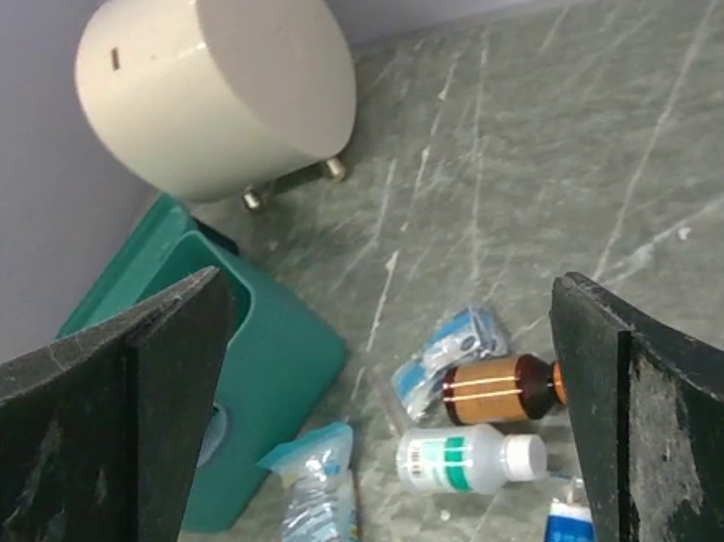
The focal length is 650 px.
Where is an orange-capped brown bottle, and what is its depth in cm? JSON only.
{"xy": [513, 387], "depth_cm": 43.3}
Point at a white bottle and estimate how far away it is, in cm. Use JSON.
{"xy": [474, 459], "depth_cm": 42.3}
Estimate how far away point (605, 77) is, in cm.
57.3
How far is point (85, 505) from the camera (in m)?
0.083
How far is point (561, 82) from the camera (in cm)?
59.9
